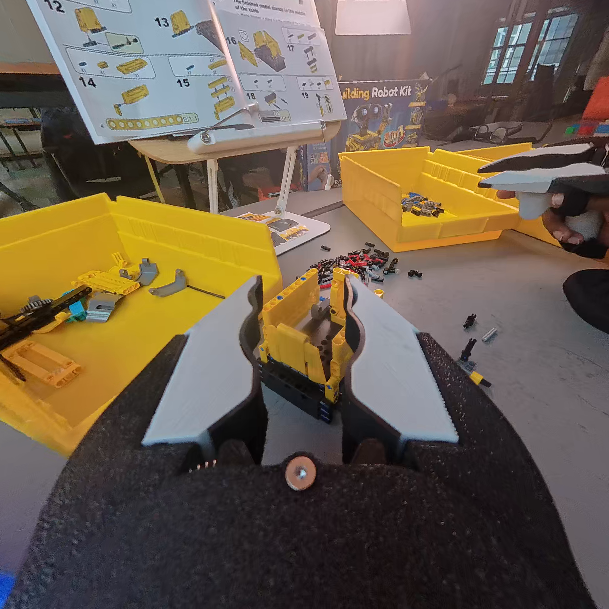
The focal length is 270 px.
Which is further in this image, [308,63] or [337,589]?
[308,63]

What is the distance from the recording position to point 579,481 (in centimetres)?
16.4

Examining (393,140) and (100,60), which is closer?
(100,60)

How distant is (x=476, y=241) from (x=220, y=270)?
0.400 meters

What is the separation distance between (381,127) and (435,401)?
0.768m

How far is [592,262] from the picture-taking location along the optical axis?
1.211ft

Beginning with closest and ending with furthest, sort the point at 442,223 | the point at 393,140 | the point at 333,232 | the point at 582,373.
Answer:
the point at 582,373, the point at 442,223, the point at 333,232, the point at 393,140

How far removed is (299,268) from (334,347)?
9.31 inches

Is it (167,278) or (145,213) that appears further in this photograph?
(167,278)

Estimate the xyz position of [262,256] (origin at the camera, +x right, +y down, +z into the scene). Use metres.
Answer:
(-0.043, -0.050, 0.274)

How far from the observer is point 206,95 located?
0.986 feet

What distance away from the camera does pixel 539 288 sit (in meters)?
0.326

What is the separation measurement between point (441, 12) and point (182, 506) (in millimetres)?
1116

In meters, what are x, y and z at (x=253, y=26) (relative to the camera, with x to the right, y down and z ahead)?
(-0.065, -0.357, 0.342)

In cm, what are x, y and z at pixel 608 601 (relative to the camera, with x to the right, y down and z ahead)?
(14.6, 14.3, 12.5)

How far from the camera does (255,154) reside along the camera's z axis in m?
2.385

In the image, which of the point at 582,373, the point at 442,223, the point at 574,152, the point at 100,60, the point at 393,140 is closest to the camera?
the point at 582,373

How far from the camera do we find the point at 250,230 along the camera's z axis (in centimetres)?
26.6

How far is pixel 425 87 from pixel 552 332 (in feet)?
2.176

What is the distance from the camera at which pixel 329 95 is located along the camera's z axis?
0.420 metres

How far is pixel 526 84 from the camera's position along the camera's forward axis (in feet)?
7.491

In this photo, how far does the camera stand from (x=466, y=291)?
330 millimetres

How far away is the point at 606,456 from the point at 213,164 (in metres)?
0.475
